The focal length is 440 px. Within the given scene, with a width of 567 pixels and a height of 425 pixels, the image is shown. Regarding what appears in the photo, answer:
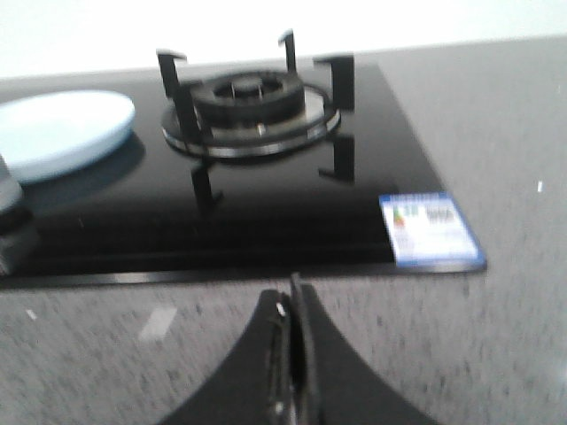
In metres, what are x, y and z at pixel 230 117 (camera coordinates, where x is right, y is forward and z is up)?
(-0.045, 0.393, 0.076)

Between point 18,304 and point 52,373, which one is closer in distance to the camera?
point 52,373

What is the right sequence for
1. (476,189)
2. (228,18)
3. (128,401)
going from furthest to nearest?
(228,18) → (476,189) → (128,401)

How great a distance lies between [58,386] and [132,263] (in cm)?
8.0

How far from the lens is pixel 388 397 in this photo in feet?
0.218

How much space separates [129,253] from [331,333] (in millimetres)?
207

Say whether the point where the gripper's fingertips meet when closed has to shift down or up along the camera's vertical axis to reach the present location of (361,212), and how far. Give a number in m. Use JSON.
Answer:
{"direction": "up", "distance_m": 0.026}

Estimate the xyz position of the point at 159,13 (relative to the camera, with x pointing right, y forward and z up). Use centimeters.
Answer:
(-18.2, 66.3, 28.5)

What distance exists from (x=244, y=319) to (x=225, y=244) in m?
0.058

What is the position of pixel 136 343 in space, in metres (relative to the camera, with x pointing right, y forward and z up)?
(-0.069, 0.211, -0.068)

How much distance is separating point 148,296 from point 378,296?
0.124 metres

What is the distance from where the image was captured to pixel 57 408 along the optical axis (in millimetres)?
185

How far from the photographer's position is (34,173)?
34.5 centimetres

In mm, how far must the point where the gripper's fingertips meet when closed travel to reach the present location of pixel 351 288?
121

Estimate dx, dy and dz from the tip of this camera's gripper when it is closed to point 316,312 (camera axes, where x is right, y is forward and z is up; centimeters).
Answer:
(0.5, -2.0, 0.8)

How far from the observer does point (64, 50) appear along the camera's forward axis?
69.7 cm

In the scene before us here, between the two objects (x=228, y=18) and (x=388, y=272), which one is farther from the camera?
(x=228, y=18)

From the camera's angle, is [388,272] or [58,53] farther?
[58,53]

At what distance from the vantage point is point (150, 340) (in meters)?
0.213

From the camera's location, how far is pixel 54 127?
1.505 ft

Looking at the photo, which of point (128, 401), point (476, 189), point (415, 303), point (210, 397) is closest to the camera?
point (210, 397)

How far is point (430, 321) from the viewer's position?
208mm

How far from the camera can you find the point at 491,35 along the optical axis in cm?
66.7

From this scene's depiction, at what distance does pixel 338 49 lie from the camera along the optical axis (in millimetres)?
683

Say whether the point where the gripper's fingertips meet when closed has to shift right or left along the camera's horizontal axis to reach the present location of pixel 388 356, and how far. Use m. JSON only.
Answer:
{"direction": "right", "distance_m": 0.045}

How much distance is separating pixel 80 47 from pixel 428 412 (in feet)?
2.365
